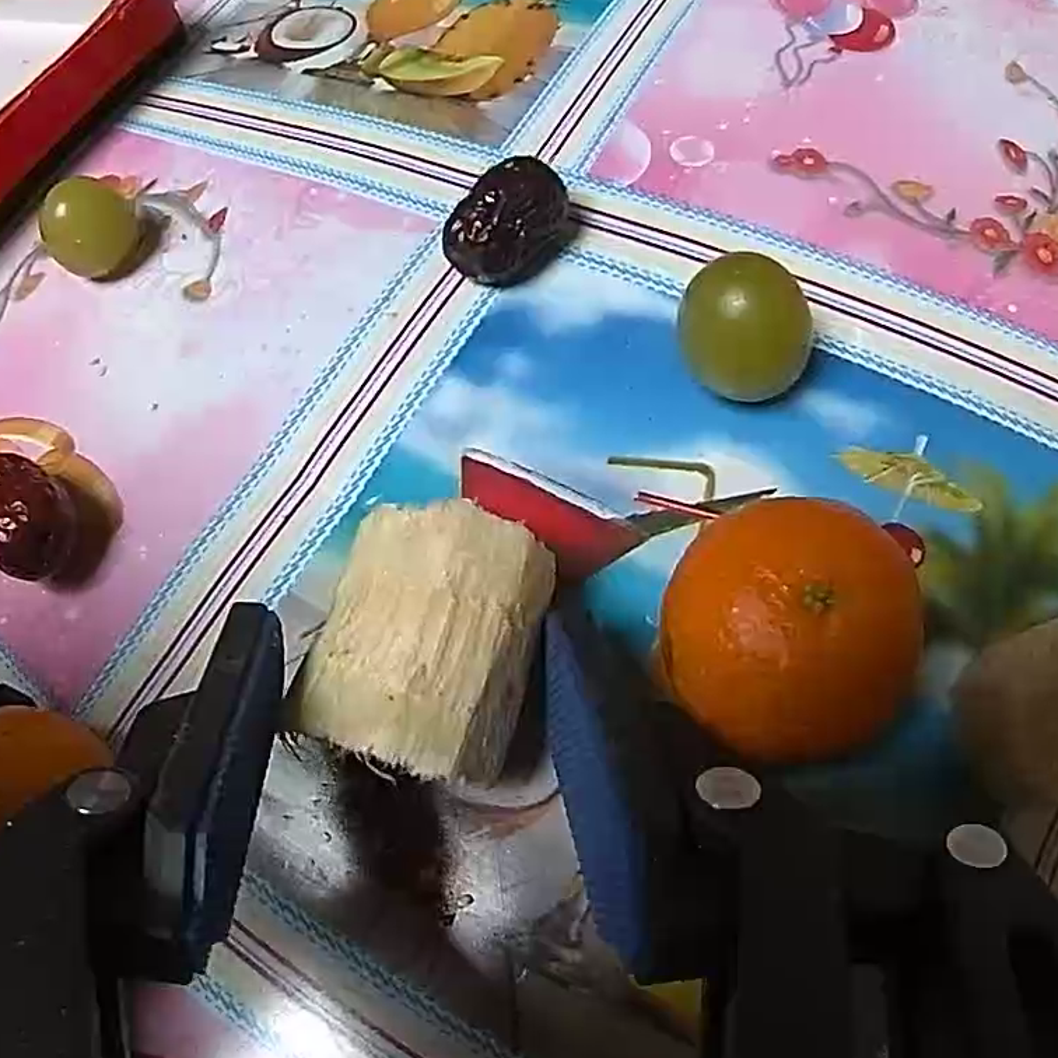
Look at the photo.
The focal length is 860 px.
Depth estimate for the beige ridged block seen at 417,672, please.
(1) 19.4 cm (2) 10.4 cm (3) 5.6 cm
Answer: (2) 10.4 cm
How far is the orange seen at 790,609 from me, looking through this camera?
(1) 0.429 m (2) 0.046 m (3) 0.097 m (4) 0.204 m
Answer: (3) 0.097 m
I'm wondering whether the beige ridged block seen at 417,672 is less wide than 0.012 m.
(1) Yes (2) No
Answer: (2) No
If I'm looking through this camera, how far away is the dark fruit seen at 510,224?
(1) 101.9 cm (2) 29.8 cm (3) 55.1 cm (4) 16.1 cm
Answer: (4) 16.1 cm
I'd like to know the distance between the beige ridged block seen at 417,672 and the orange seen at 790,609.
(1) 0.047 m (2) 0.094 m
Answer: (1) 0.047 m
